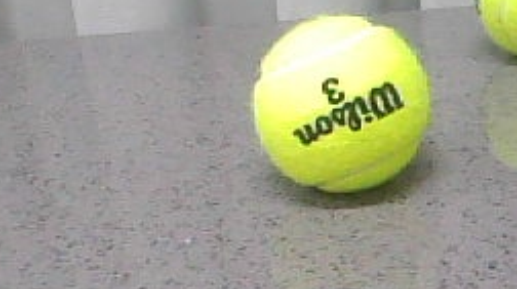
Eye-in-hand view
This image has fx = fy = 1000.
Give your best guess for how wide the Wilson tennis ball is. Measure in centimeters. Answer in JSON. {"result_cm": 7}
